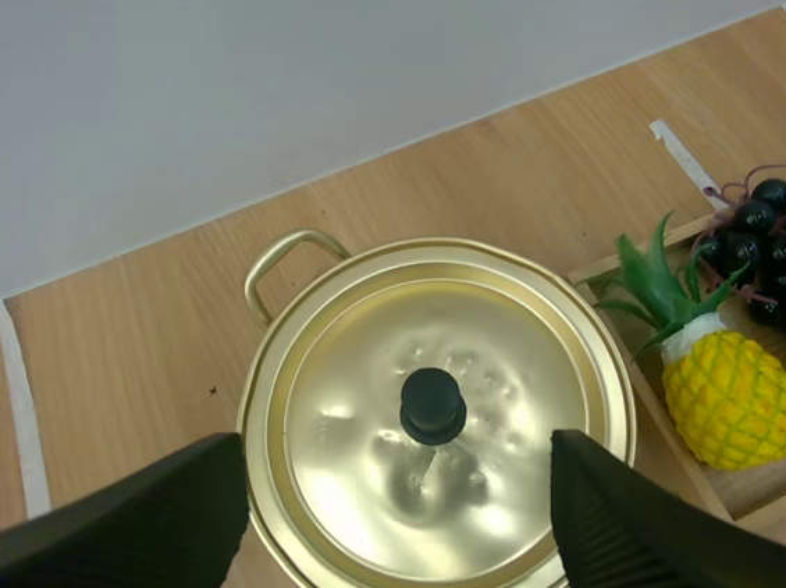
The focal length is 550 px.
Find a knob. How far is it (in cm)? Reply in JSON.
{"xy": [431, 405], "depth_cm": 20.8}
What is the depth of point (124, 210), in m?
0.328
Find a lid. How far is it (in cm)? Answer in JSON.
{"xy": [461, 448], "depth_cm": 22.4}
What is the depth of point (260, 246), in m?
0.357
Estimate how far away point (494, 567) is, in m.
0.212
